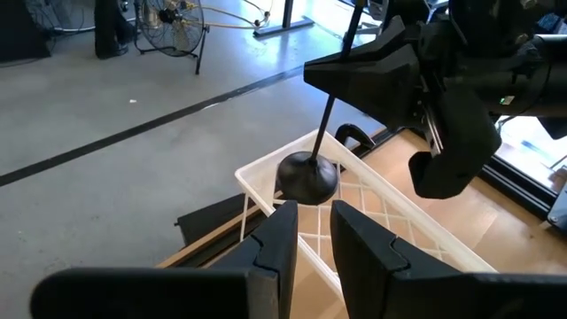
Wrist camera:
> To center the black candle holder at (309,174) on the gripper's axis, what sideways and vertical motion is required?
It's 1.4 centimetres right and 6.1 centimetres down.
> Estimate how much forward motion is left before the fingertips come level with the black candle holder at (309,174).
Around 18.7 centimetres forward.
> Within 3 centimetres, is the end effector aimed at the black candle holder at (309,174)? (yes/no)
no
